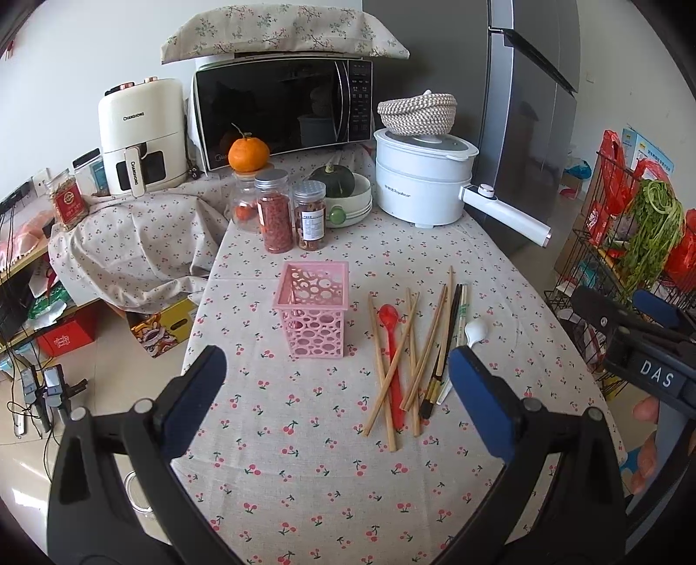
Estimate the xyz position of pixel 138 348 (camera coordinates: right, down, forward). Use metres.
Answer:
(-0.620, 0.237, 0.650)

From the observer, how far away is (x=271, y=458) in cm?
22.4

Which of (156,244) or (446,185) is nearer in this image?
(446,185)

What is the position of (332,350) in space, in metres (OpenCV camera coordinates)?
(-0.004, 0.093, 0.314)

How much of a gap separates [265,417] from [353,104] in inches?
27.41

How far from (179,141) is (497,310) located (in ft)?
2.524

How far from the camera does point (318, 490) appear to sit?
7.81 inches

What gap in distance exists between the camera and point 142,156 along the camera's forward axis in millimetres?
455

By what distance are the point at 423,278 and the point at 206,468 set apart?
42.1 cm

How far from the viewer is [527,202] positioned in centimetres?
77.8

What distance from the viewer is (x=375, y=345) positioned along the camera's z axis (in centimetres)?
33.4

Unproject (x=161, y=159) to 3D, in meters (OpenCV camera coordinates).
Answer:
(-0.414, -0.269, 0.494)

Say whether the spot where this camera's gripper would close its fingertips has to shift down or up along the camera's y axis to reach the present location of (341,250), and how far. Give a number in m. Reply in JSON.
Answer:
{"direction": "up", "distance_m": 0.077}

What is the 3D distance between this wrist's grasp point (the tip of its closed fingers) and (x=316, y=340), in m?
0.182

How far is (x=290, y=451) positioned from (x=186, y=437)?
211mm

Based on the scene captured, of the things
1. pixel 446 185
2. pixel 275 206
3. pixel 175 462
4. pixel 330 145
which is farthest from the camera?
pixel 330 145

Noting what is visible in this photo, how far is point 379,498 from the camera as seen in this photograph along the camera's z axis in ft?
0.622

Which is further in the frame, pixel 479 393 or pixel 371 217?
pixel 371 217

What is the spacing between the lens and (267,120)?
1.739 feet

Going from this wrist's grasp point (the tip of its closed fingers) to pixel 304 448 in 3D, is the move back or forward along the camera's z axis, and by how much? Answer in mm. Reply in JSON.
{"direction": "forward", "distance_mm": 105}

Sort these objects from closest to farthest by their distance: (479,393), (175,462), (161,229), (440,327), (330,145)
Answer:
(479,393)
(175,462)
(440,327)
(161,229)
(330,145)

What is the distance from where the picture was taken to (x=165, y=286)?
600 millimetres

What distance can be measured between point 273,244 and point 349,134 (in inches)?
15.52

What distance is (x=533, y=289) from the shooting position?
40.7cm

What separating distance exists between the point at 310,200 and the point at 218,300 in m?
0.221

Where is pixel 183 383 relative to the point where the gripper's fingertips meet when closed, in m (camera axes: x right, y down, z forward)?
(-0.053, 0.003, -0.054)

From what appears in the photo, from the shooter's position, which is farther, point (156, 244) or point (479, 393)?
point (156, 244)
